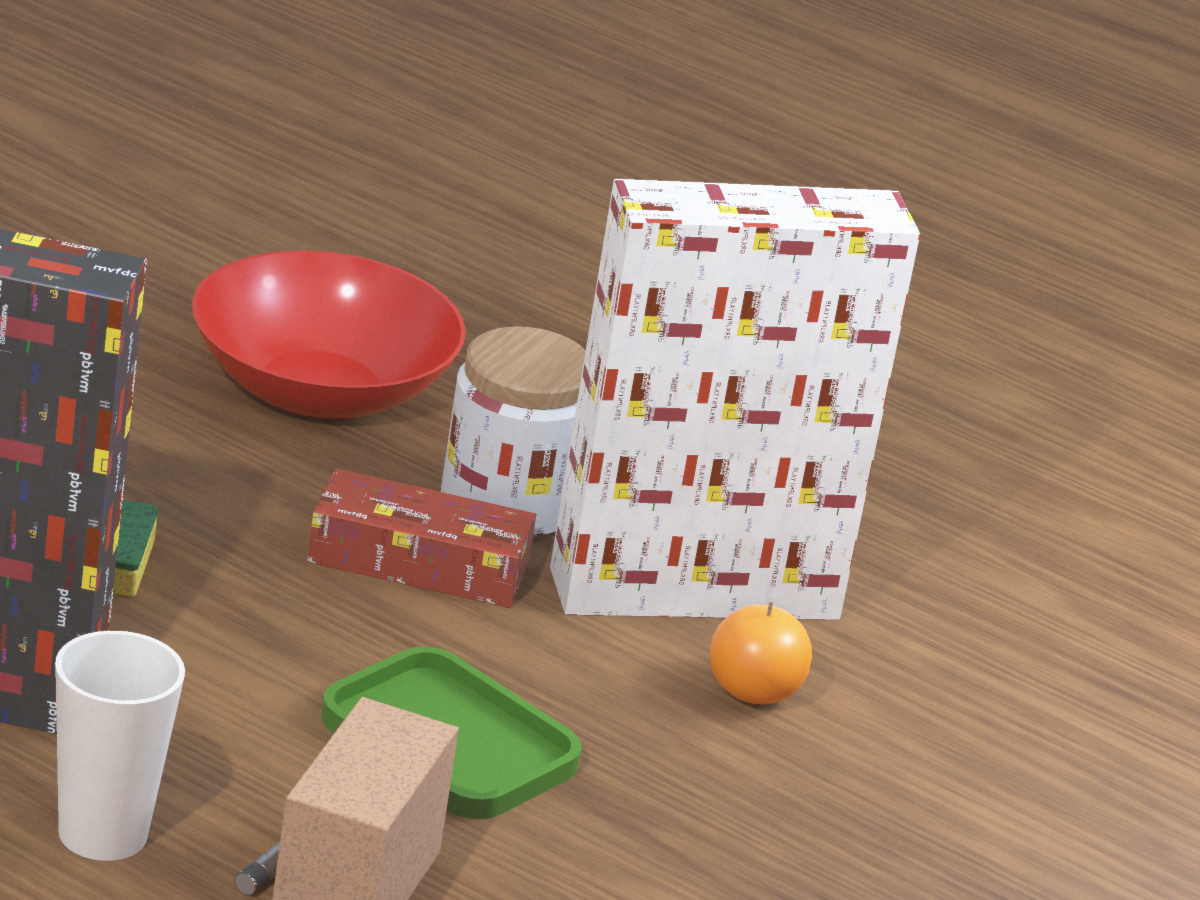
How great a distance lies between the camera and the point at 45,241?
2312mm

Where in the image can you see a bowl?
(327, 331)

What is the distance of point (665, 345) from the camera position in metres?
2.51

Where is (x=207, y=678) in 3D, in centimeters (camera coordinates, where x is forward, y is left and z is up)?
(248.6, 23.2, -13.5)

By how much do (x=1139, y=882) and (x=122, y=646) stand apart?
60.9cm

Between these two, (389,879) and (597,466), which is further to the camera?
(597,466)

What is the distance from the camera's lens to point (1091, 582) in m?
2.73

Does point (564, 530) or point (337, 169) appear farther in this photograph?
point (337, 169)

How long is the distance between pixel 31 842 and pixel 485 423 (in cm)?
45.3

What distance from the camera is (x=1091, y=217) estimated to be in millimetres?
3183

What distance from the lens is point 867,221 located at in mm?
2504

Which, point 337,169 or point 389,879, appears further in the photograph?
point 337,169

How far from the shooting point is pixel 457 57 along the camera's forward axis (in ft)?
10.70

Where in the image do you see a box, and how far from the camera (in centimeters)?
[421, 537], 258.6 centimeters

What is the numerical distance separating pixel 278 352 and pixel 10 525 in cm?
49.5

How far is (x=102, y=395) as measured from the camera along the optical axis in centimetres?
229.9

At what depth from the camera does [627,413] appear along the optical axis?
2531 millimetres

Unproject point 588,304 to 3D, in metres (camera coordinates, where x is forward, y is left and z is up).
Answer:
(2.950, 0.008, 0.102)

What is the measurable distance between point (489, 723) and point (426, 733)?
0.17 metres
